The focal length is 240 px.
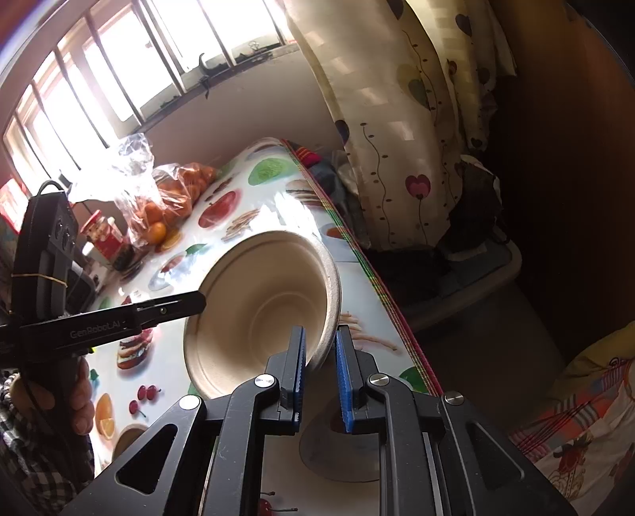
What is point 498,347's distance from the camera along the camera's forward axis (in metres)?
0.622

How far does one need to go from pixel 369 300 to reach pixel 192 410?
14.9cm

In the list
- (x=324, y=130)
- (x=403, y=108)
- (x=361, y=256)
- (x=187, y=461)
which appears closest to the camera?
(x=187, y=461)

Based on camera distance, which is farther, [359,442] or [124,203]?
[124,203]

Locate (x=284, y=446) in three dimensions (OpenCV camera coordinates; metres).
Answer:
(-0.022, 0.120, 0.132)

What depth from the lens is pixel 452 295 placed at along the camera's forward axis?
0.494 metres

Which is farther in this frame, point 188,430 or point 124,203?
point 124,203

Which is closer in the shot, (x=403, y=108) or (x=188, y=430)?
(x=188, y=430)

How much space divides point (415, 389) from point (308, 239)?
4.73 inches

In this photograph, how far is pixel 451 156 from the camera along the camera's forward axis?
361mm

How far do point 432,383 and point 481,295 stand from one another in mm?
465

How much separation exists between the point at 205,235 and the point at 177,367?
0.205m

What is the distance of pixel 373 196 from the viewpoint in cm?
39.0

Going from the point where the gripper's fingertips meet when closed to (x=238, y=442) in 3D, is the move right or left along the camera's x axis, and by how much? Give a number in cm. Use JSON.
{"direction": "left", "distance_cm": 2.2}

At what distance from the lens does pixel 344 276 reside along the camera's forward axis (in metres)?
0.202

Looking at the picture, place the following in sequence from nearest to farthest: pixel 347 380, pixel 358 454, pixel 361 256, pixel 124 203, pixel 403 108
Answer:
pixel 347 380 → pixel 358 454 → pixel 361 256 → pixel 403 108 → pixel 124 203

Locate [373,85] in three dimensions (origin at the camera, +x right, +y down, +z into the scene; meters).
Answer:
(0.081, -0.264, 0.271)

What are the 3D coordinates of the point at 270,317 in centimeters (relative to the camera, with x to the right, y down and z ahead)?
(-3.9, 3.9, 19.7)

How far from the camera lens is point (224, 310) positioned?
19.0 centimetres

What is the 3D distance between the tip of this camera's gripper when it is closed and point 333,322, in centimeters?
1.6

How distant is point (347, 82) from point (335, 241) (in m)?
0.261

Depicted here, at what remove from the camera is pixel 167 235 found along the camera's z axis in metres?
0.404

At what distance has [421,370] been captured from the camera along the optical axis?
143 mm

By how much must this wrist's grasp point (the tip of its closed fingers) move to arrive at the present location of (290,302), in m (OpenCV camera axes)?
(-0.023, -0.010, 0.066)

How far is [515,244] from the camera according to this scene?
21.64 inches

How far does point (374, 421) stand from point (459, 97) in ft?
2.424

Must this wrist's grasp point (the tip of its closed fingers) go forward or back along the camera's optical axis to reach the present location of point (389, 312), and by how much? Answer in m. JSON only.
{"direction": "forward", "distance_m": 0.049}
